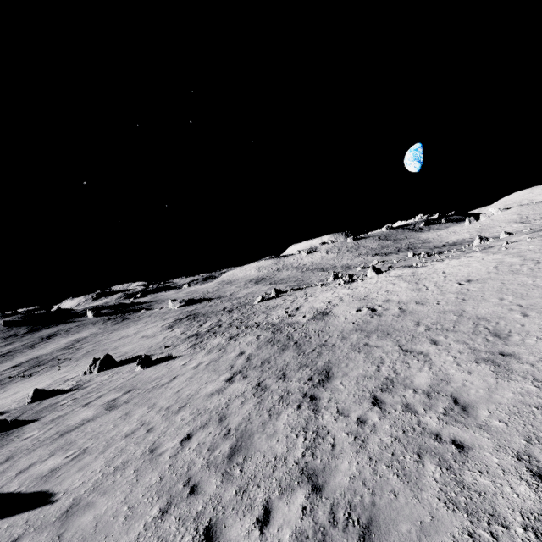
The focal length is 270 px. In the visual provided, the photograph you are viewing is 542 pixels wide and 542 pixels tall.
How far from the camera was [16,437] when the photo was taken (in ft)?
40.4

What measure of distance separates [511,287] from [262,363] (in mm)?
12274

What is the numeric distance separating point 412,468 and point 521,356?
5.15m

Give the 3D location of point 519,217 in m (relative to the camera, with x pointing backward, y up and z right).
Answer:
(-71.31, 14.15, 65.41)

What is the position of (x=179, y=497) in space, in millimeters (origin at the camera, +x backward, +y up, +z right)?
(-6098, -5097, -2067)

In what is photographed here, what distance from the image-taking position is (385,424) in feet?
21.9

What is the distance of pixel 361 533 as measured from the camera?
14.3 feet

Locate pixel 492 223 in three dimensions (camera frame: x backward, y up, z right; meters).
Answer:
(-75.75, 13.14, 61.90)

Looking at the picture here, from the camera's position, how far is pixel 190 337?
26641 millimetres

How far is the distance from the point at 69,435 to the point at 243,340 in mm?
10330

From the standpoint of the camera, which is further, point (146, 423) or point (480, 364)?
point (146, 423)

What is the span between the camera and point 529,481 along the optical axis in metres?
4.43

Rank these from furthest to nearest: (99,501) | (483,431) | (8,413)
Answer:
(8,413)
(99,501)
(483,431)

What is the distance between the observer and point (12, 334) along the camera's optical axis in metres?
73.9

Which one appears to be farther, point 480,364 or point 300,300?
point 300,300

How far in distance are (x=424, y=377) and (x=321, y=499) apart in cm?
487

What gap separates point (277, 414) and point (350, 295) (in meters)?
16.6

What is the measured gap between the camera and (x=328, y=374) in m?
10.1

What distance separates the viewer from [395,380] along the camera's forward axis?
8461mm

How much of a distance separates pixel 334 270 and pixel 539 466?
211 feet

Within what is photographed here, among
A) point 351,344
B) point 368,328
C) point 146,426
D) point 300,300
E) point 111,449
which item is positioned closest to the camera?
point 111,449

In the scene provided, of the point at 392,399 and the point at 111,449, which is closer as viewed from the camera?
the point at 392,399

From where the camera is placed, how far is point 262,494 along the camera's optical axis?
5605mm
